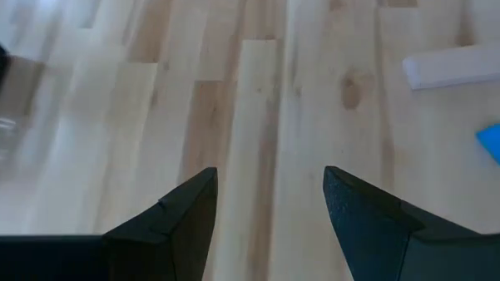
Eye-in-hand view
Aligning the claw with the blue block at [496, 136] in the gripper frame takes 7.4 inches to the right and 0.8 inches down.
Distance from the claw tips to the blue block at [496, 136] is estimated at 8.5 inches.
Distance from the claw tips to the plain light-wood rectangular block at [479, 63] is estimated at 9.7 inches.
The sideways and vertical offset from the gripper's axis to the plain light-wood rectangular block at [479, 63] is 7.7 inches to the right and 1.3 inches up.
